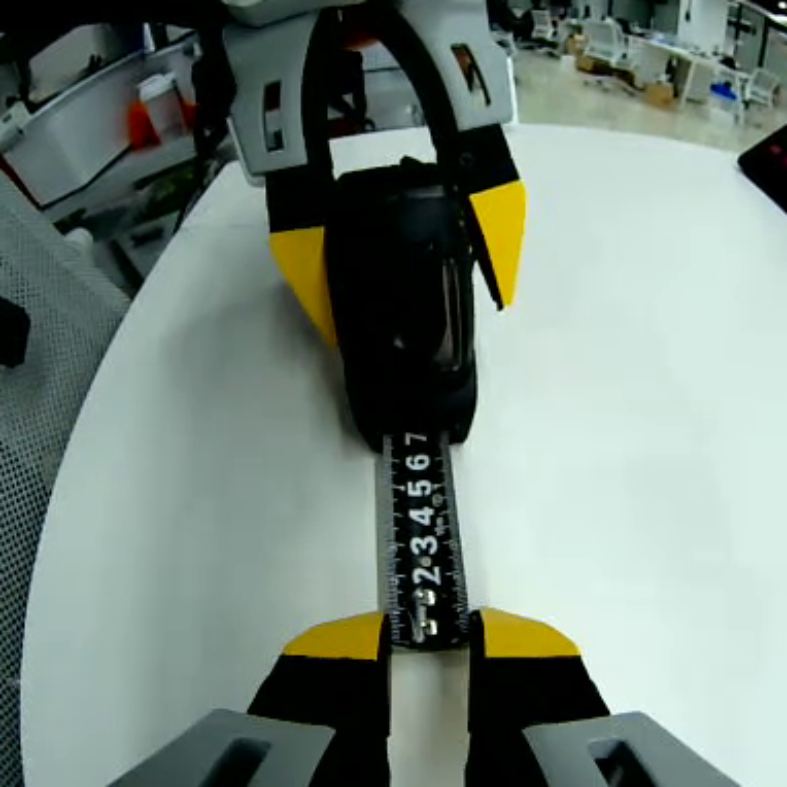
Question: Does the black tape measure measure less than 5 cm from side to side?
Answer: Yes.

